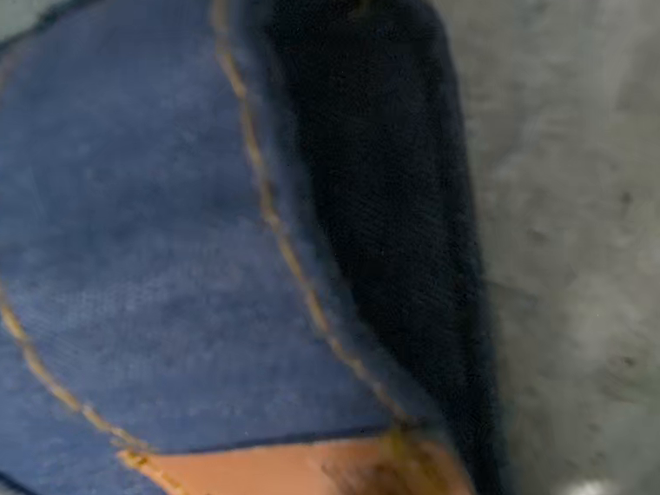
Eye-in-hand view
Prompt: Could you check if the spot at pixel 344,399 is closer to the camera than 10 centimetres? True or false?
Response: True.

Prompt: Work out how far the spot at pixel 485,263 is from the camera's viewpoint. Use a full sentence.
Response: Measured from the camera, the spot at pixel 485,263 is 7.8 centimetres away.

Prompt: Report the point-to-point distance between the spot at pixel 204,330 and the spot at pixel 622,273. Use a full sentence.
Response: The segment joining the spot at pixel 204,330 and the spot at pixel 622,273 has a length of 5.5 centimetres.

